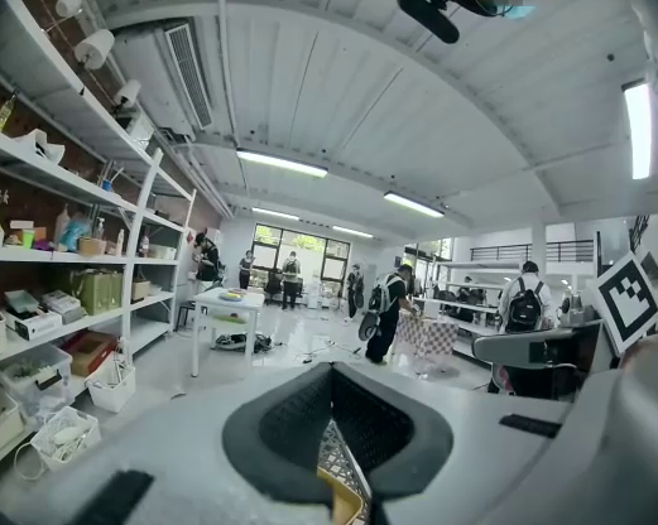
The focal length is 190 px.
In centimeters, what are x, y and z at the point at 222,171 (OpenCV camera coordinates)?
(-223.0, -195.0, 353.0)

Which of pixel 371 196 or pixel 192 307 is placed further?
pixel 371 196

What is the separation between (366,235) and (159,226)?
190.47 inches

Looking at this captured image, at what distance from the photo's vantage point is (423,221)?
4.618 meters

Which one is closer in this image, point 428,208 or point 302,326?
point 428,208

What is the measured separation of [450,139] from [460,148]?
0.706 ft

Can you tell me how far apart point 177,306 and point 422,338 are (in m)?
3.551

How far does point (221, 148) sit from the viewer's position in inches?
93.51

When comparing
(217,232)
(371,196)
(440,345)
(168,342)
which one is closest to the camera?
(168,342)

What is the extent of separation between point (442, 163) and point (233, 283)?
18.565 ft

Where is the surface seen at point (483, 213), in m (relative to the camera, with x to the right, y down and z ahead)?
(3.304, -1.076, 3.397)

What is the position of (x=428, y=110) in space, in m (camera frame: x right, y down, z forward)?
(1.016, -1.575, 1.536)

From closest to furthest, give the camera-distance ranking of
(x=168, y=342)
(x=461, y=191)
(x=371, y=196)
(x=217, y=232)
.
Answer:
(x=168, y=342) < (x=461, y=191) < (x=371, y=196) < (x=217, y=232)

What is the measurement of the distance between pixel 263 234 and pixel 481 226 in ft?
18.952

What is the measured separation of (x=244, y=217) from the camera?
17.548 feet

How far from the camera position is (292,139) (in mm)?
2408

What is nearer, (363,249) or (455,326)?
(455,326)

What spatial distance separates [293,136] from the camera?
2.357 metres

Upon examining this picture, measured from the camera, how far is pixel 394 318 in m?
2.548

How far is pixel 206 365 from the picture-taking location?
1.697 metres

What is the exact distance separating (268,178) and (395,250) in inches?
164.52

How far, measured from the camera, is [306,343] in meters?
2.970

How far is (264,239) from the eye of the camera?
5368 mm
